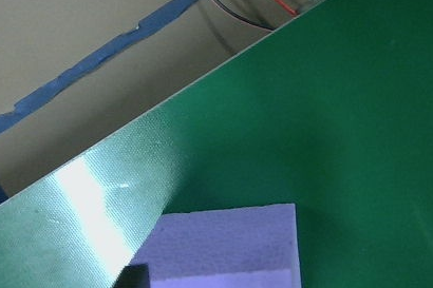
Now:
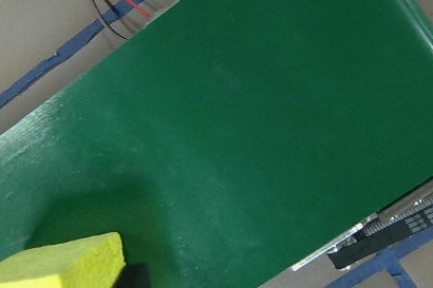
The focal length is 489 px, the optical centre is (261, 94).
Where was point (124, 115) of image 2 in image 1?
[271, 119]
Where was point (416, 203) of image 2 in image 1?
out of view
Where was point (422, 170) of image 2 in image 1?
out of view
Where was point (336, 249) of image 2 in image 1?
out of view
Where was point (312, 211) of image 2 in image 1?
out of view
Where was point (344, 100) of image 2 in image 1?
out of view
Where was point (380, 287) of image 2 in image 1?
out of view
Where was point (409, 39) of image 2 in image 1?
out of view
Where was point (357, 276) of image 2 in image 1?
out of view
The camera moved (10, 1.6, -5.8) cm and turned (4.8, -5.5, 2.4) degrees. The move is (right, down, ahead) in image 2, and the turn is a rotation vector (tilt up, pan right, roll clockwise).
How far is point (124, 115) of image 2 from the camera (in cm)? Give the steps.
Same point in image 1: (271, 119)
Lens distortion: small
Corrected for the turn = (271, 119) rotated by (-4.8, 5.5, -2.4) degrees = (320, 159)
Shift in x = 320 − 124 = 196 px
Pixels from centre = 320 − 261 = 59 px
Depth = (focal length × move right − pixels from centre × move ahead) / shift = (489 × 10 − 59 × (-5.8)) / 196 = (4890 − (-342.2)) / 196 = 5232.2 / 196 = 26.7 cm
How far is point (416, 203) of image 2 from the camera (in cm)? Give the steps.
Same point in image 1: out of view, so can't triangulate
Estimated depth ≈ 25.2 cm
